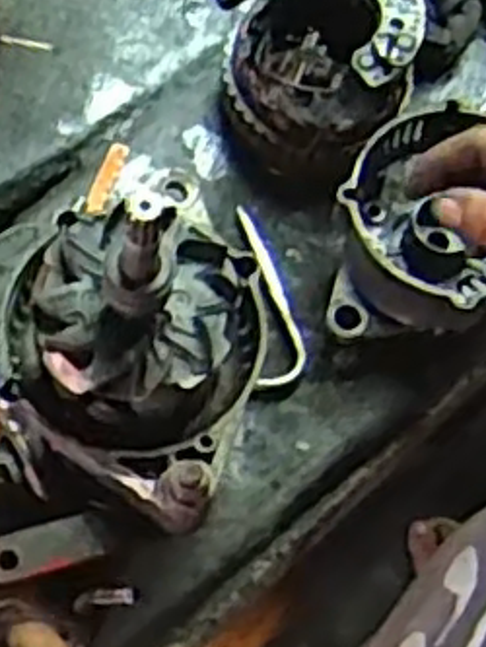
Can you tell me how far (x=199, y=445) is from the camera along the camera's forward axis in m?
0.563

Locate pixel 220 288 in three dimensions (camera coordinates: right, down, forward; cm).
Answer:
(-1.1, -1.7, 54.9)

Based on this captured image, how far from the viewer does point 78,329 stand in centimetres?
53.7

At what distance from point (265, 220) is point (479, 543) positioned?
0.393 metres

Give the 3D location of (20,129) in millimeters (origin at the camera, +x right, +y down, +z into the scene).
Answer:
(-156, -137, 803)

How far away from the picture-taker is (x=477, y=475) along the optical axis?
5.193 ft

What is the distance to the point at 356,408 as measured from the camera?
0.756m

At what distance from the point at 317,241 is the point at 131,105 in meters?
0.168

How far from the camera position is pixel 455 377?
0.785 meters

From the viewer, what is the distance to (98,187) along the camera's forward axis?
2.614ft

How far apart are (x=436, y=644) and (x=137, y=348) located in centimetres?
19.1

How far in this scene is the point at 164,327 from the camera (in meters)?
0.540

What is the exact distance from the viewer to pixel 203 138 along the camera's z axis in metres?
0.825

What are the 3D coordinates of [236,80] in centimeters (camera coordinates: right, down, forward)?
(-0.5, -16.6, 78.7)

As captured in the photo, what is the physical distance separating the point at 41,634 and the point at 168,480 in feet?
0.349

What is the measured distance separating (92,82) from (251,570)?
14.27 inches

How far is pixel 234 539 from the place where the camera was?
28.14 inches

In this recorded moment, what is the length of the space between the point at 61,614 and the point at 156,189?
0.806ft
